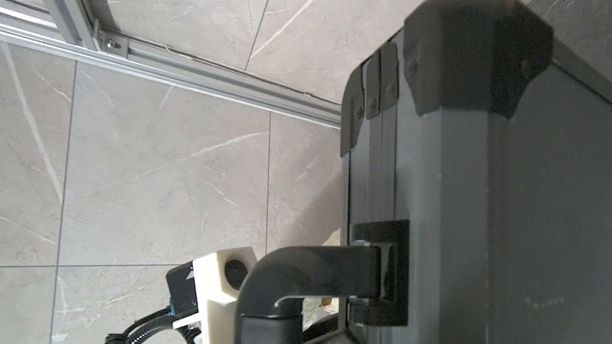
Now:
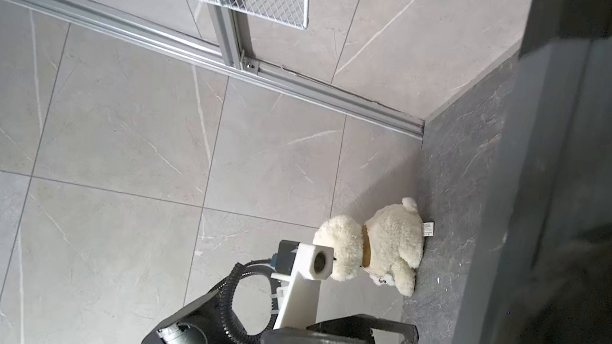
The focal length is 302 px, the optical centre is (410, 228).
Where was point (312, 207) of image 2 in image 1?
[239, 238]
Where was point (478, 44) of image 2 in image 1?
hidden
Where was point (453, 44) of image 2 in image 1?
hidden
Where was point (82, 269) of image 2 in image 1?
out of view
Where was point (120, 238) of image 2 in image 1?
out of view
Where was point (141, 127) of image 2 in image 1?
out of view
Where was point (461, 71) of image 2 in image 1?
hidden
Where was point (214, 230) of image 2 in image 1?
[84, 297]
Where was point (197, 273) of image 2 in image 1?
out of view
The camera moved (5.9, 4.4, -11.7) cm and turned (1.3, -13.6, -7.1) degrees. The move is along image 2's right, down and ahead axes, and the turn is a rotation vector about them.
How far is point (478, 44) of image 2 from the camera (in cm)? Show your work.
In image 1: hidden, so can't triangulate
Depth ≈ 48.6 cm
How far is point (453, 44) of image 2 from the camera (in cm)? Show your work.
In image 1: hidden, so can't triangulate
Depth ≈ 49.4 cm
